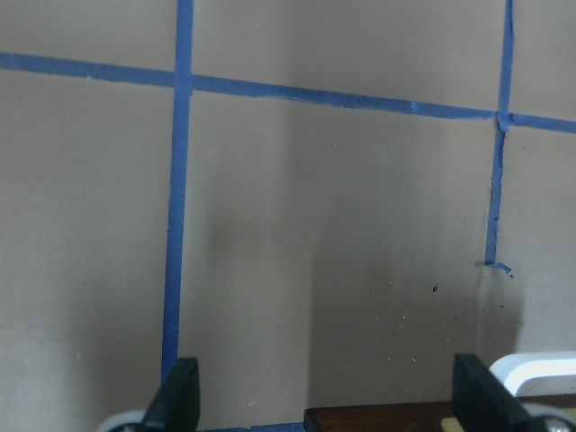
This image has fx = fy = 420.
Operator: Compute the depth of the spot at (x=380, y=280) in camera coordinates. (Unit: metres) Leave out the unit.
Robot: 0.313
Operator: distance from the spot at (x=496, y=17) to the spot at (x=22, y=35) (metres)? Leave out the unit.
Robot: 0.333
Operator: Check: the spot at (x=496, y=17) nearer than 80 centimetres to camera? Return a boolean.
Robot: True
